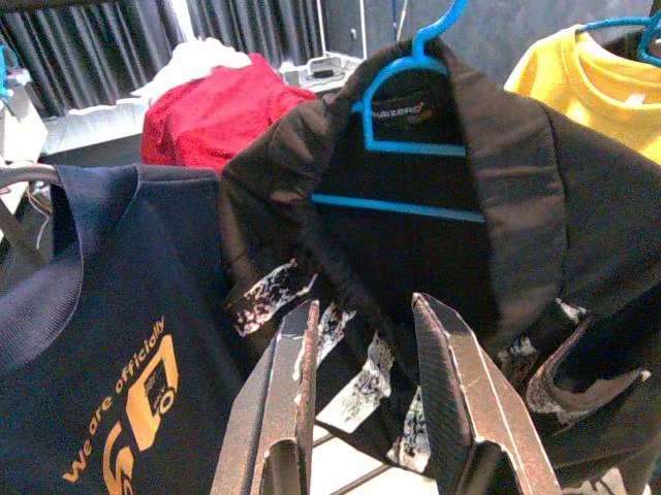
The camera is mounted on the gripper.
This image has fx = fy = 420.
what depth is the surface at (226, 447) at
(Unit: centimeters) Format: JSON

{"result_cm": 6.9}

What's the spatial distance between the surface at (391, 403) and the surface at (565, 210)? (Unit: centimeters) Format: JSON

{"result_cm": 27.0}

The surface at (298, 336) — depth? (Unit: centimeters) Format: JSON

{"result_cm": 9.1}

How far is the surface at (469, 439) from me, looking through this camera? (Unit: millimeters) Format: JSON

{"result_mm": 68}

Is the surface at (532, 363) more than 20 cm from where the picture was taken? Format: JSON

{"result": true}

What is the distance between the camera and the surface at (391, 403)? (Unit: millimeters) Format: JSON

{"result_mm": 435}

